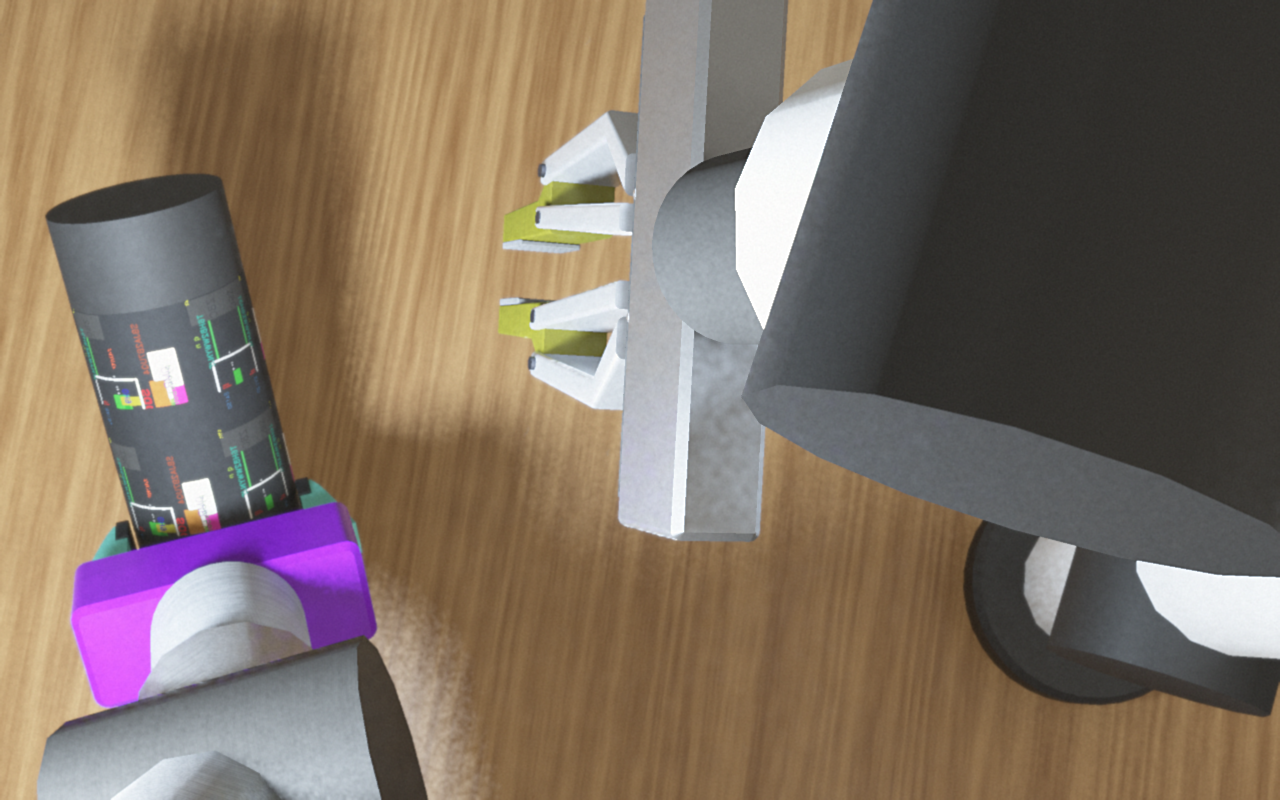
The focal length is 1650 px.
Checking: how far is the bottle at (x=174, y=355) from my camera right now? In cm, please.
70.5
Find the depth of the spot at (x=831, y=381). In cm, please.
24.8
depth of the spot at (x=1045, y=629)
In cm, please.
85.3
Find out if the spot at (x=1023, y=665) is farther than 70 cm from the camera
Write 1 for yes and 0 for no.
1
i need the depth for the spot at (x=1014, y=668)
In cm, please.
85.7
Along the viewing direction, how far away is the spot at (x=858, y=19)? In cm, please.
94.9
